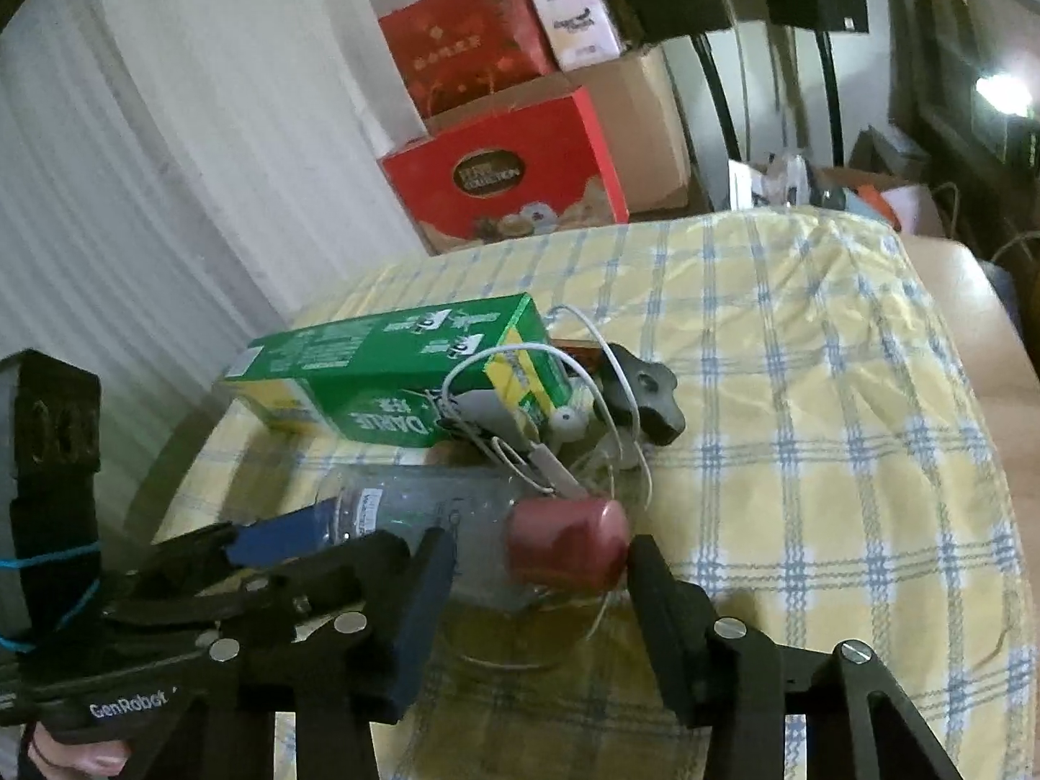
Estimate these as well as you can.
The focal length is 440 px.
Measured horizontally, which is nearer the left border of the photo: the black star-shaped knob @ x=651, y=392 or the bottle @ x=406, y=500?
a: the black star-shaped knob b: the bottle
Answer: b
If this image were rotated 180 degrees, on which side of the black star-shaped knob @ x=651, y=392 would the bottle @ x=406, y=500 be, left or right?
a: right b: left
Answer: a
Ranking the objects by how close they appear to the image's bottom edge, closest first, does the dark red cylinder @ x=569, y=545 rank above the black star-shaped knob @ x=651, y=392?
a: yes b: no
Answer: a
